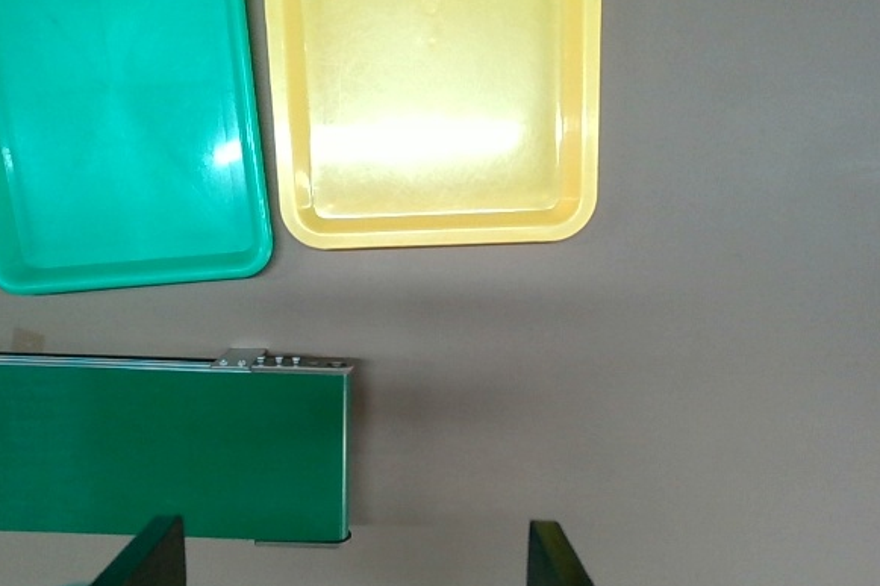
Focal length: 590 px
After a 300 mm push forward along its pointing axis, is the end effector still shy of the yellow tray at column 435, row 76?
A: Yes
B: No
A
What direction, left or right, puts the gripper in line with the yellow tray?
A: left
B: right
B
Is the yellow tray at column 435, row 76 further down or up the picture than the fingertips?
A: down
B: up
B
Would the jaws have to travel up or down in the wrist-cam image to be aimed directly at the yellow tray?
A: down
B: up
B
